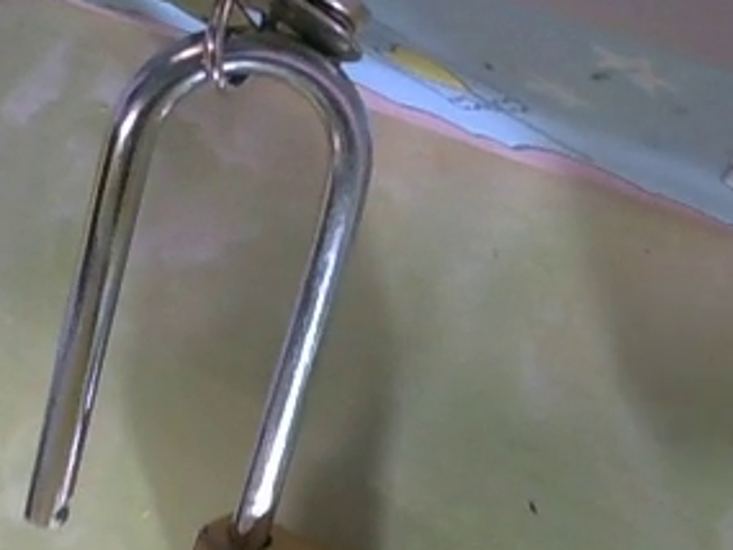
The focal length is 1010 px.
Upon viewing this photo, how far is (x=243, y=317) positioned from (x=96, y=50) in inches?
2.00

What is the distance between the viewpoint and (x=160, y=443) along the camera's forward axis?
0.137m

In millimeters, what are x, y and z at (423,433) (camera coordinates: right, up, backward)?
(7, -19, -120)

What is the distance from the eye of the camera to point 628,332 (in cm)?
11.1

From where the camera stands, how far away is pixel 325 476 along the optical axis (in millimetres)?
125

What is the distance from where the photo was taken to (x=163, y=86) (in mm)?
87

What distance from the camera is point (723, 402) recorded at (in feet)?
0.345

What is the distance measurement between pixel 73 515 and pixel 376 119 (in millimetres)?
68

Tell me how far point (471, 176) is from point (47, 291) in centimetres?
6.7

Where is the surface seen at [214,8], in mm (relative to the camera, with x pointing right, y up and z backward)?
(-13, 22, -86)

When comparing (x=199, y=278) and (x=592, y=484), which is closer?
(x=592, y=484)

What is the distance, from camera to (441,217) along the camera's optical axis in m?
0.124

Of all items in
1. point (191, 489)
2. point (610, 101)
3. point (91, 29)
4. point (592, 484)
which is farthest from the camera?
point (91, 29)

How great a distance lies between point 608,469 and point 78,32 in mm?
104

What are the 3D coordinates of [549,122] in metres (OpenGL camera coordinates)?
(0.017, 0.014, -0.094)

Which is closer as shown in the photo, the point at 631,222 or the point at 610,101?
the point at 610,101

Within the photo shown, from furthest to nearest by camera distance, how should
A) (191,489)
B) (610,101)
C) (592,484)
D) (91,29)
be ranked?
(91,29)
(191,489)
(592,484)
(610,101)

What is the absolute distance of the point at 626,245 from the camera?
0.371 ft

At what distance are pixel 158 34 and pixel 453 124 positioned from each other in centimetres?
5.2

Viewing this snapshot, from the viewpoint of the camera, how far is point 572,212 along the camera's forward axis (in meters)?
0.117

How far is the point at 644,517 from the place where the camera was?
4.20 inches
